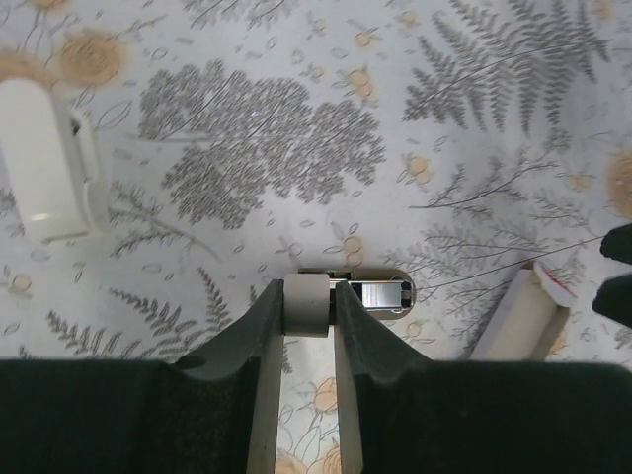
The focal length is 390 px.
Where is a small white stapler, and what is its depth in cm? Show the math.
Location: (46, 138)
Edge pixels: (29, 81), (73, 238)
Size in pixels = √((73 − 29)² + (238 − 81)²) = 163 px
Physical size ≈ 6.4 cm
Distance from the camera = focal length × physical size / size in pixels = 390 × 6.4 / 163 = 15.3 cm
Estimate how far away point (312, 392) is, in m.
0.201
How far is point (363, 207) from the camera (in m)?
0.214
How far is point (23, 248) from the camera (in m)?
0.180
